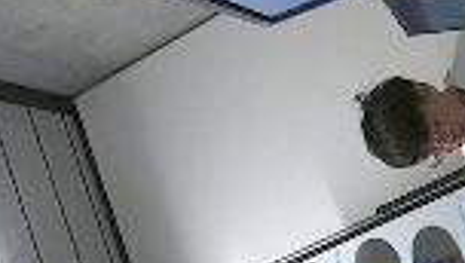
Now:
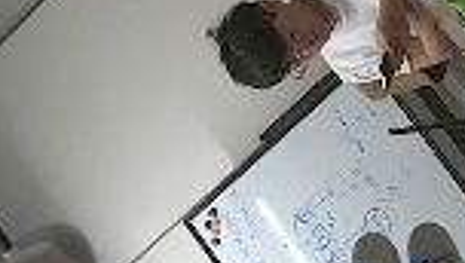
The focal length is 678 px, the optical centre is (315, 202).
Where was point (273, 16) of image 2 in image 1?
[423, 100]
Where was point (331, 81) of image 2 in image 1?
[463, 177]
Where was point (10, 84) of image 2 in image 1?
[160, 85]
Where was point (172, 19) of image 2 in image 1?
[326, 72]
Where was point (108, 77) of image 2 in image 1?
[249, 106]
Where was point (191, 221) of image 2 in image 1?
out of view
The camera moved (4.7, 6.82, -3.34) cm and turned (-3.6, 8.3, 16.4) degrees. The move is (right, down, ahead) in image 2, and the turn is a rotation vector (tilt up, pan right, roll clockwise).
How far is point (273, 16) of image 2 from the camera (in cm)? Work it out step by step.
Same point in image 1: (423, 100)
Lens distortion: small, but non-square pixels can throw off triangulation
Depth: about 182.7 cm
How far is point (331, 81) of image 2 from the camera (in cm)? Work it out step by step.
Same point in image 1: (463, 177)
Lens distortion: small, but non-square pixels can throw off triangulation
Depth: about 218.2 cm
